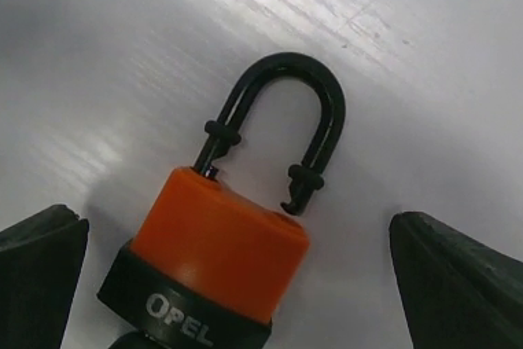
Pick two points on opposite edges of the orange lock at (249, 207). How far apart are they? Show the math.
True size ≈ 3.9 cm
Endpoints: (183, 168), (308, 243)
Size in the image = sqrt((308 - 183)^2 + (243 - 168)^2) = 146 px
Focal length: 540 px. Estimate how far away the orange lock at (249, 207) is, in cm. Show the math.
Depth = focal length * true size / size in the image = 540 * 3.9 / 146 = 14.4 cm
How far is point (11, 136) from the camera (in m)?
0.160
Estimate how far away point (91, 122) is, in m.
0.158
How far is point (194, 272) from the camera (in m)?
0.140
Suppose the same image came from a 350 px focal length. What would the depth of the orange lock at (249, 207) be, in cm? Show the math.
Depth = focal length * true size / size in the image = 350 * 3.9 / 146 = 9.3 cm
